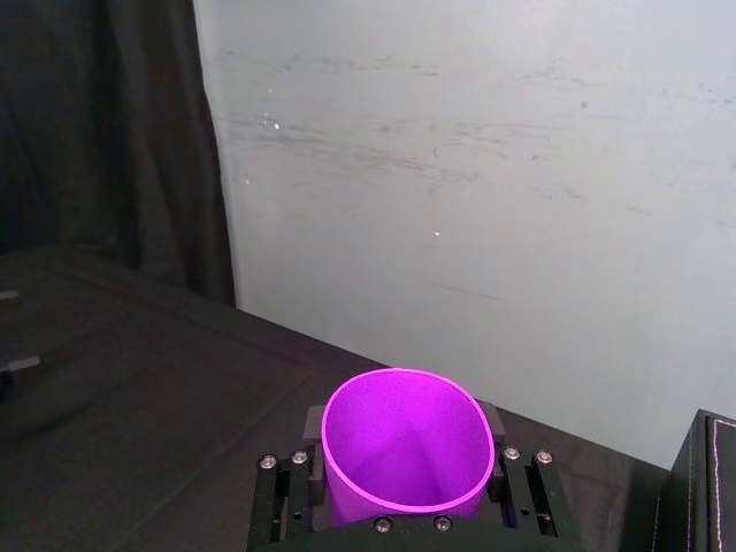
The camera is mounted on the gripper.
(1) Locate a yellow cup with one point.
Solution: not in the image
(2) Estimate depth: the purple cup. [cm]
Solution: 18.7 cm
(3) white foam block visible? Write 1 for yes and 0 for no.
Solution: 0
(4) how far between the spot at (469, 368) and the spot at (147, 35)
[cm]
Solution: 78.2 cm
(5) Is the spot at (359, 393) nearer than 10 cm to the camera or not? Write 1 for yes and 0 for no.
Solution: 0
